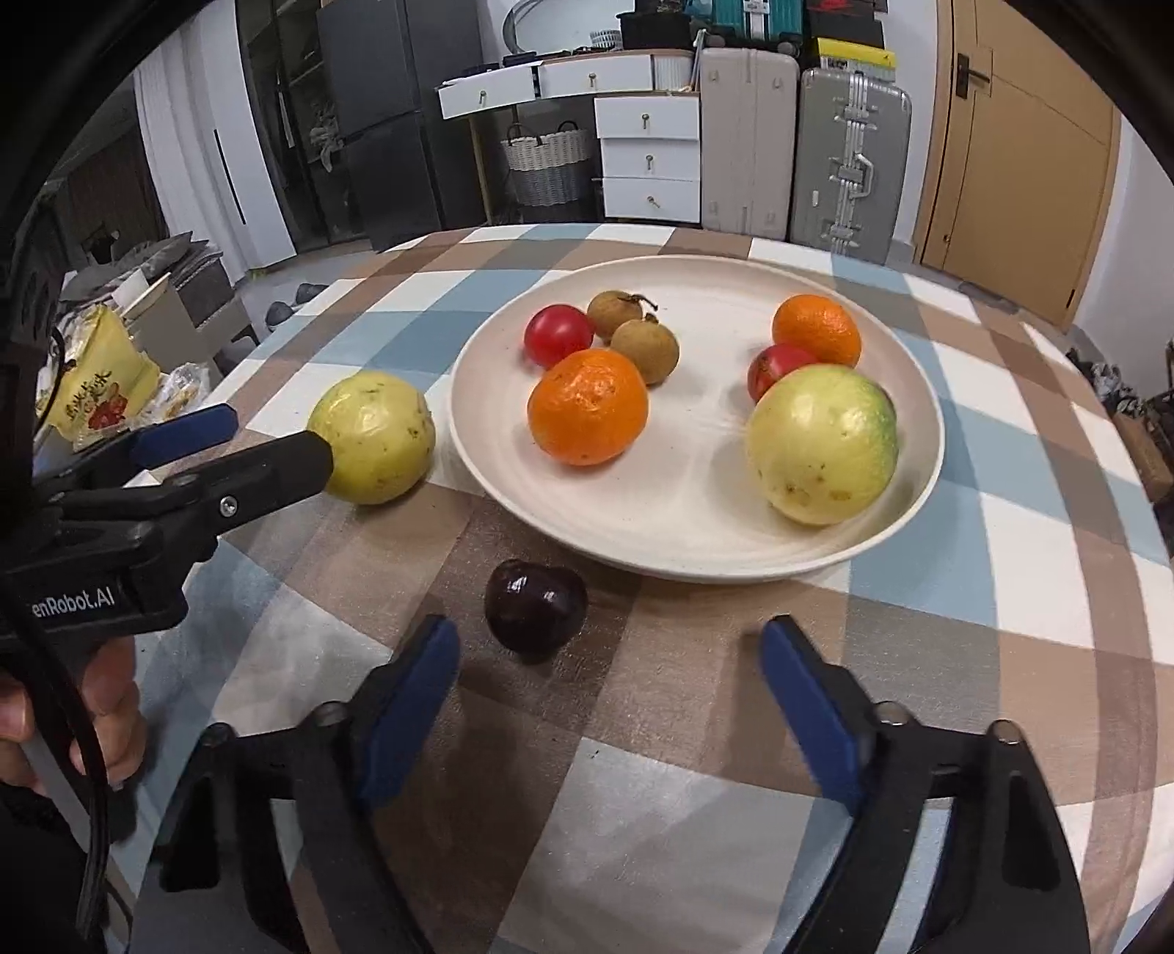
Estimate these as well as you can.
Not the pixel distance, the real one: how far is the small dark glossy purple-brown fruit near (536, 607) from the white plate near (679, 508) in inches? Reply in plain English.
About 2.5 inches.
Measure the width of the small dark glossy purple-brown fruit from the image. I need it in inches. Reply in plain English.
I'd say 1.1 inches.
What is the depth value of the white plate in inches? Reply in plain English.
The depth is 5.9 inches.
